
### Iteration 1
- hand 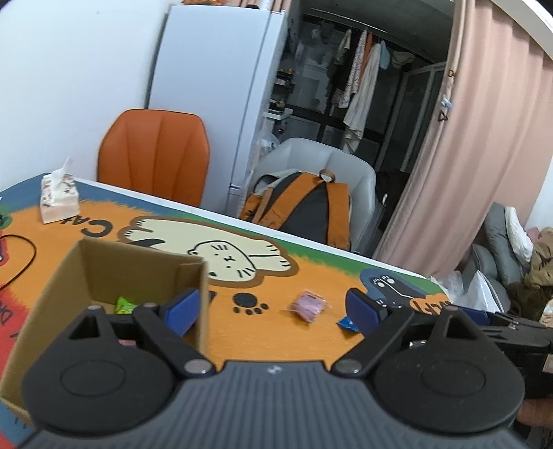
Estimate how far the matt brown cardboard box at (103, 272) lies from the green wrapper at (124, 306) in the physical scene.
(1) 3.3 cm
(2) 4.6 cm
2
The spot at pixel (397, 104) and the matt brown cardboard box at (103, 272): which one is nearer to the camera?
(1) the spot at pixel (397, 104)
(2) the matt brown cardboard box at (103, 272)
2
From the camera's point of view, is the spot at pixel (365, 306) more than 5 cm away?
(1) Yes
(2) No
1

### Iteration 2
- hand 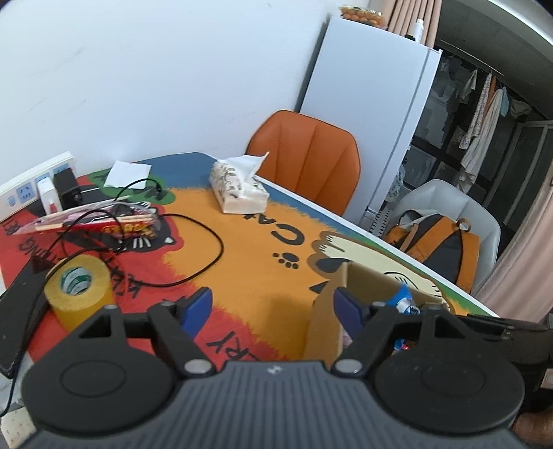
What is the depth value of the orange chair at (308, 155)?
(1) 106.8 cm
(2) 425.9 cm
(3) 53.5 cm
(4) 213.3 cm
1
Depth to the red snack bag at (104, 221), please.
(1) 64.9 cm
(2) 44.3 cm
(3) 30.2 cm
3
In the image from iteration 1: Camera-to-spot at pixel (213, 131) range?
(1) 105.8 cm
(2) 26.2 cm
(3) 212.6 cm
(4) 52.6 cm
1

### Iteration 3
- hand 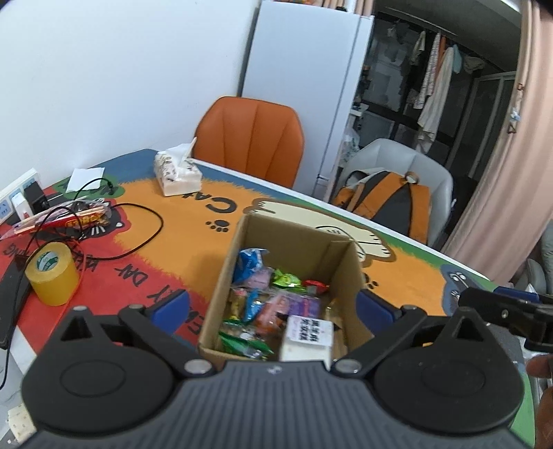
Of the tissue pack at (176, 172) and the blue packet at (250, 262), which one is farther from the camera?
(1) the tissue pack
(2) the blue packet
1
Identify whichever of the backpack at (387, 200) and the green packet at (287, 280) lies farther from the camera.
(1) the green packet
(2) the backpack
2

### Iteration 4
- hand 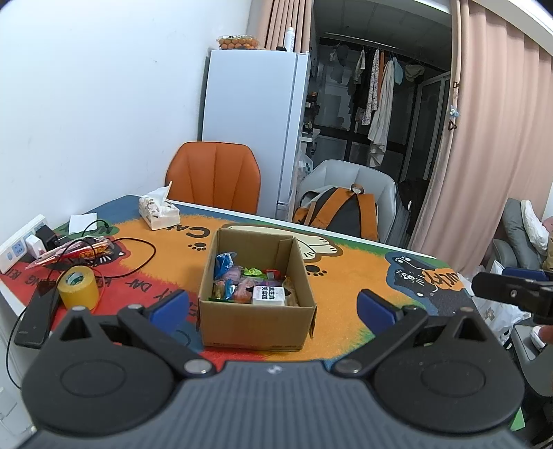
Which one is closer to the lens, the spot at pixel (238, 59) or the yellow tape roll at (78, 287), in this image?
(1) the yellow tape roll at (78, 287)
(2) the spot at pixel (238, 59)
1
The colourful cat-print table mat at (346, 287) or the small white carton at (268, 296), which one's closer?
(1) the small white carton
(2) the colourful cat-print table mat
1
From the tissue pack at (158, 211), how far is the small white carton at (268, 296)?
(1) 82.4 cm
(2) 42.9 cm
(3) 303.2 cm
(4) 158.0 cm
2
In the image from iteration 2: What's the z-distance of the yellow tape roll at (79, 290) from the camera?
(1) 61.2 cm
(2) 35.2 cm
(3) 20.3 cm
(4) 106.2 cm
3
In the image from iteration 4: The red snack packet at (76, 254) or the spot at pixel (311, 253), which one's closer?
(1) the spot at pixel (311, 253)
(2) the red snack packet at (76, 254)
2
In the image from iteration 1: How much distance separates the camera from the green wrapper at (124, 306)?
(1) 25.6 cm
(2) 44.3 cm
1
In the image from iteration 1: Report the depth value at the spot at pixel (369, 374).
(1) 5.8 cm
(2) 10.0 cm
1
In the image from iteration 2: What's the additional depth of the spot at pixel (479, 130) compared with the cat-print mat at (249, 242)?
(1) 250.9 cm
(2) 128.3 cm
2
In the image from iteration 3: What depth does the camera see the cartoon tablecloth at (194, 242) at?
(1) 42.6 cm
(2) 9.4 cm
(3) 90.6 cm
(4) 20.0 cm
1
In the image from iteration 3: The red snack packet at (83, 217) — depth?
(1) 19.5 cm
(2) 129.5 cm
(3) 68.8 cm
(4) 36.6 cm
4
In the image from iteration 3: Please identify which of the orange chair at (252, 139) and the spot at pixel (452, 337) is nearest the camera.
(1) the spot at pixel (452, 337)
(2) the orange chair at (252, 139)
1
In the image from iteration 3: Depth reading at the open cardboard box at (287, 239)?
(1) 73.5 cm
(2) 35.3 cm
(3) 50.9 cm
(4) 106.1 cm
2
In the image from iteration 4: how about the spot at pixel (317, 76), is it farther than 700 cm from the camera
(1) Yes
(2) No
2
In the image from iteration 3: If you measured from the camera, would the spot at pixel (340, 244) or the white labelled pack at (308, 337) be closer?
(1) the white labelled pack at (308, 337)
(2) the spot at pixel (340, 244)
1
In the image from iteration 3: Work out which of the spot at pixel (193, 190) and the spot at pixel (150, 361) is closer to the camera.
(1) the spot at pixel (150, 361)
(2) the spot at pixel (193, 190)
1
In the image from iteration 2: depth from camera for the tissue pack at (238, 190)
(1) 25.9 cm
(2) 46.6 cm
2
